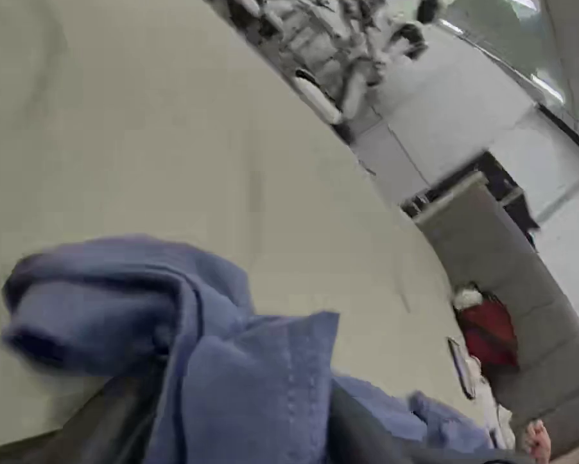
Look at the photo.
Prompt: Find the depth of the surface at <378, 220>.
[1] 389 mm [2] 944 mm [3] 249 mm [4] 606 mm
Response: 2

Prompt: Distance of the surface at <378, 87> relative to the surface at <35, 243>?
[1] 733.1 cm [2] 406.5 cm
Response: 2

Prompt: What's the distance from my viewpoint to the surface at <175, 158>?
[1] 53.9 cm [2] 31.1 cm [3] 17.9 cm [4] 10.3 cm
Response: 2

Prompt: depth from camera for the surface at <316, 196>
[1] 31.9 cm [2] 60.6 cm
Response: 2

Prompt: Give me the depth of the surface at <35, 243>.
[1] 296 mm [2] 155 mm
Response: 2

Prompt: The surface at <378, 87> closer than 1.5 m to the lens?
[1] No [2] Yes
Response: 1

